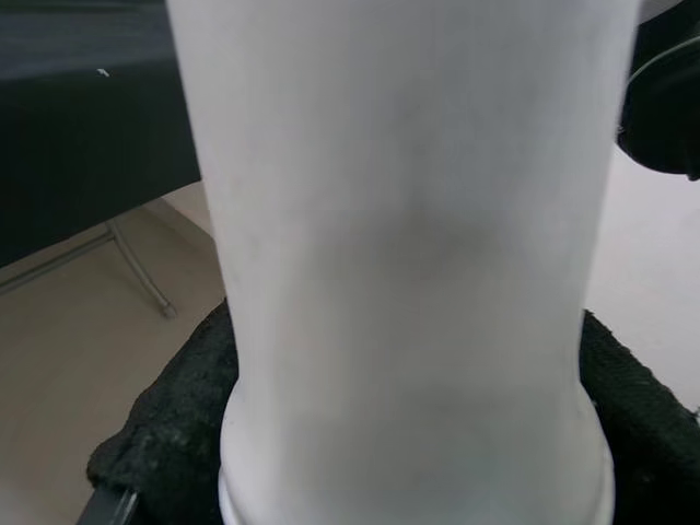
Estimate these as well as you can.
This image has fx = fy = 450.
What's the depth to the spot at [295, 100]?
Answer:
0.051m
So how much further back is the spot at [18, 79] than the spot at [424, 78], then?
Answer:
0.165m
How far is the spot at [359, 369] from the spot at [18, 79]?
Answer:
0.247m
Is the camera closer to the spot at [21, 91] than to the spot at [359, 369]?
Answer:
no
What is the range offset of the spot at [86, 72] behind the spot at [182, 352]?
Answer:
0.177m
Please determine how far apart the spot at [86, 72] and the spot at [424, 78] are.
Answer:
0.265m
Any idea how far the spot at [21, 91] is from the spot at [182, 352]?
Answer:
0.225m
